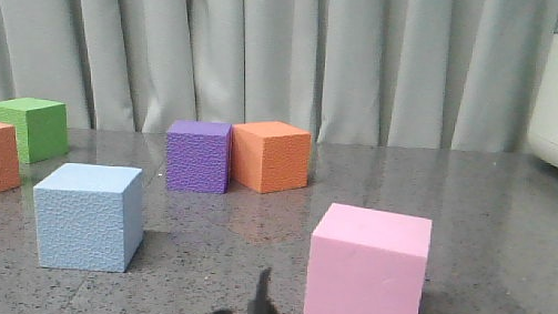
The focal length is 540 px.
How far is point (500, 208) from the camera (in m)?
0.543
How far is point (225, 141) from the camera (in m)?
0.529
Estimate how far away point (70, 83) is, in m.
0.766
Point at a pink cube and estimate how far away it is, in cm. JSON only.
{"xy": [367, 275], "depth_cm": 30.0}
